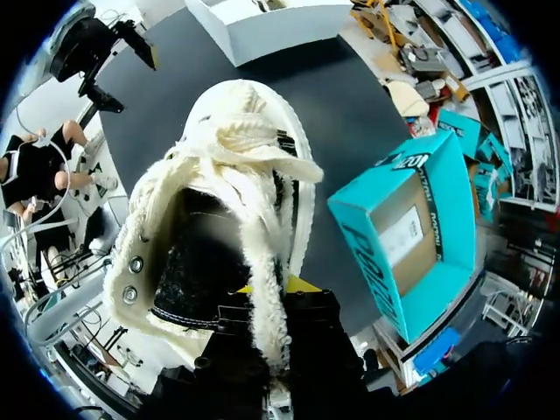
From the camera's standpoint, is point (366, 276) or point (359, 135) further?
point (366, 276)

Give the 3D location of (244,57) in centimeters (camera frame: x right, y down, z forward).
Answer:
(-7.6, -32.0, 29.4)

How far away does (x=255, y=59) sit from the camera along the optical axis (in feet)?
1.041

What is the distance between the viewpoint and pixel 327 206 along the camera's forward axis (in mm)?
372

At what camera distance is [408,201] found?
0.385 m

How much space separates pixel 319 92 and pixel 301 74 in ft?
0.194

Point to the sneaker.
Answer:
(235, 149)

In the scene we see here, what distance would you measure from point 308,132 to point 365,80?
22.7cm

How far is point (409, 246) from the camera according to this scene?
1.321 feet

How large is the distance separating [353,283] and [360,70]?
53.9cm

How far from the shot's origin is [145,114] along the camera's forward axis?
308 millimetres

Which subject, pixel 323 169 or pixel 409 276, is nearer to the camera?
pixel 323 169

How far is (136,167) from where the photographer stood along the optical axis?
323 mm

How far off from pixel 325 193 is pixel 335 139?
0.117 metres

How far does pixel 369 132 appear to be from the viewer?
361mm

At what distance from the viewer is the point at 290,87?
1.096ft

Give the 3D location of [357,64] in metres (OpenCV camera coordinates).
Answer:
(0.199, -0.366, 0.337)

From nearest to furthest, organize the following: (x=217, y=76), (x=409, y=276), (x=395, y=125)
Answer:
(x=217, y=76) < (x=395, y=125) < (x=409, y=276)
